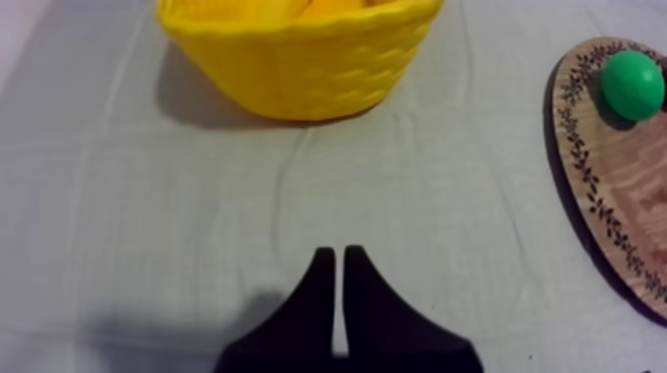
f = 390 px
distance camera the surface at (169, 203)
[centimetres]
From the lens, the surface at (169, 203) is about 28.6 centimetres away.
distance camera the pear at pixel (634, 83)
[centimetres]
From the lens, the pear at pixel (634, 83) is about 25.6 centimetres away.
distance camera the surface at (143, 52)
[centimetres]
From the lens, the surface at (143, 52) is about 36.4 centimetres away.
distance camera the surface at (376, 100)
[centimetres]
From the lens, the surface at (376, 100) is about 30.0 centimetres away.
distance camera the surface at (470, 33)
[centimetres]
From the lens, the surface at (470, 33) is about 35.3 centimetres away.
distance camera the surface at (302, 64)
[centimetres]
From the lens, the surface at (302, 64) is about 22.8 centimetres away.
